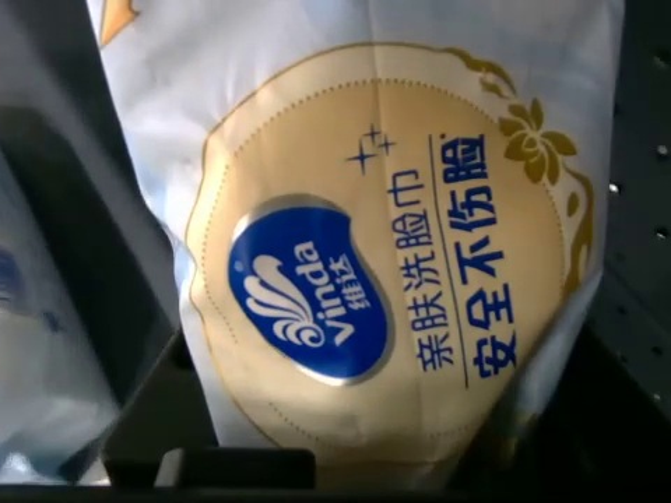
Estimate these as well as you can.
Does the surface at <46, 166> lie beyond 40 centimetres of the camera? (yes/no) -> No.
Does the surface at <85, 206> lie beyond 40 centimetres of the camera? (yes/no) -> No.
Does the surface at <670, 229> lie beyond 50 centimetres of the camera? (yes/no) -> No.
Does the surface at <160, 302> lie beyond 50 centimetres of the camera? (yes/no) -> No.
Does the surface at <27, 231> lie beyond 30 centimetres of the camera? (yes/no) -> No.
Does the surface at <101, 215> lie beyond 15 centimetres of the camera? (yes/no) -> Yes.
